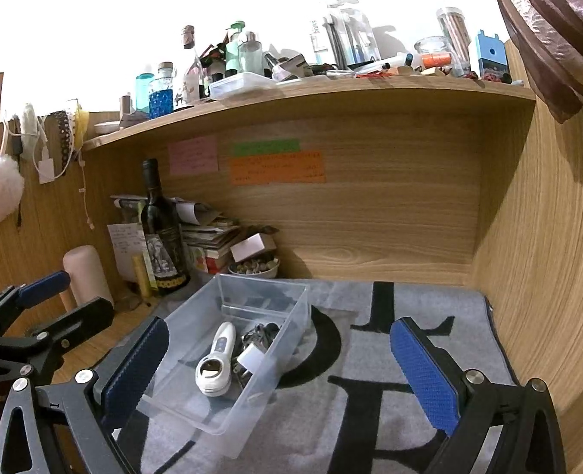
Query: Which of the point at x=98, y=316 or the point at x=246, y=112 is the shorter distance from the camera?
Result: the point at x=98, y=316
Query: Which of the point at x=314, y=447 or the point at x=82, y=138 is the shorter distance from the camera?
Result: the point at x=314, y=447
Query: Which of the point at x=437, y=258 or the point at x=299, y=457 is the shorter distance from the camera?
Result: the point at x=299, y=457
